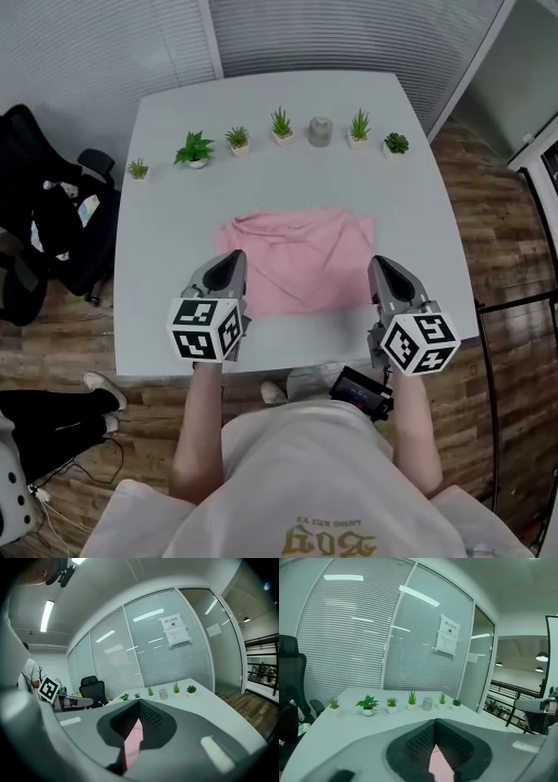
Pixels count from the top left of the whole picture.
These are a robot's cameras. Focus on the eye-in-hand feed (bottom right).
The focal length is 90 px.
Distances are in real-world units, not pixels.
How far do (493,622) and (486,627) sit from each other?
30.3 centimetres

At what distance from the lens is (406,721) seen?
0.410 m

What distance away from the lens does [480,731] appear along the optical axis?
0.176 feet

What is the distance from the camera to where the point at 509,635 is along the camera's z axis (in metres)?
1.303

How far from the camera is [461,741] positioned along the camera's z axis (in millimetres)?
54

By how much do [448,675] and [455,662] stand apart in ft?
0.732

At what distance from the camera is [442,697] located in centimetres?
59.7

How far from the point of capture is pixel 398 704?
0.584 metres

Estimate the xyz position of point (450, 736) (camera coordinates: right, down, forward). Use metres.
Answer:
(0.030, 0.067, 0.070)

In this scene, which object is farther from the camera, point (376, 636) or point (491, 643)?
point (491, 643)

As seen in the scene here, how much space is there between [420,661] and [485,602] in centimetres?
192.0

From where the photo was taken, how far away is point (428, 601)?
920 mm

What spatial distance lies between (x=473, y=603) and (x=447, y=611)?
0.702 metres

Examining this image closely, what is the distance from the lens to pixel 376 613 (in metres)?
0.767

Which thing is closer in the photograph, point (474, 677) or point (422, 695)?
point (422, 695)

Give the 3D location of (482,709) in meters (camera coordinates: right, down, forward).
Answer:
(1.732, 1.072, 1.839)

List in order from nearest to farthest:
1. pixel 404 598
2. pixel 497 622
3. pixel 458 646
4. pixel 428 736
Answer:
pixel 428 736 < pixel 404 598 < pixel 458 646 < pixel 497 622
